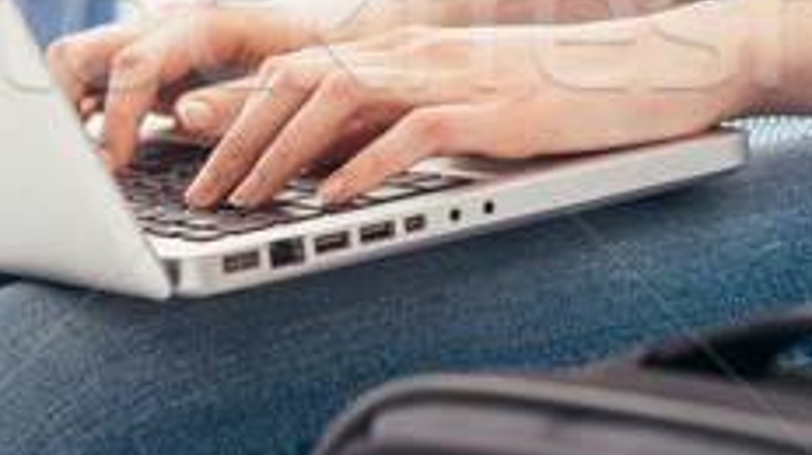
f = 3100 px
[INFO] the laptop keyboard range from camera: 938 mm.
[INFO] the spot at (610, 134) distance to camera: 964 mm.
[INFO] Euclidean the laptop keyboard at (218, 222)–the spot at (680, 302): 146 mm.
